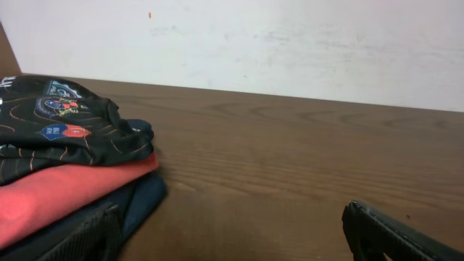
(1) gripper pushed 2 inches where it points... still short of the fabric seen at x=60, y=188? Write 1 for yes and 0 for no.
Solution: 1
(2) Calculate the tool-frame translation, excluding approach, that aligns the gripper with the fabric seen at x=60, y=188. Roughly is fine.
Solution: Left by 5 inches, down by 2 inches
